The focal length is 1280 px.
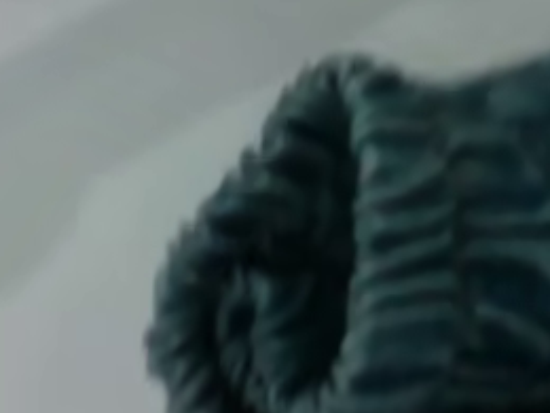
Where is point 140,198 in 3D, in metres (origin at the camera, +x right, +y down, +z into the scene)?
(-0.037, -0.002, 0.358)

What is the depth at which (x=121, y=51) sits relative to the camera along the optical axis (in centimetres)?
38.7

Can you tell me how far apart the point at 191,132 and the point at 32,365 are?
7.5 cm

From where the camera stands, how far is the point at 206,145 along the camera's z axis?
358 millimetres

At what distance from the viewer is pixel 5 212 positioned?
373 millimetres

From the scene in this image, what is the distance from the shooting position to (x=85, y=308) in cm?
34.7

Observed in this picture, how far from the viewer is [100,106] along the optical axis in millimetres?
379

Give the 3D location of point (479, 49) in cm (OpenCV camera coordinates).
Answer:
(5.5, -4.2, 34.0)

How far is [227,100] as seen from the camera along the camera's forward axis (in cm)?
36.3

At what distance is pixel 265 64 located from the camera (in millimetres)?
366

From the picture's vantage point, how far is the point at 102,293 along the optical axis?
0.35 meters
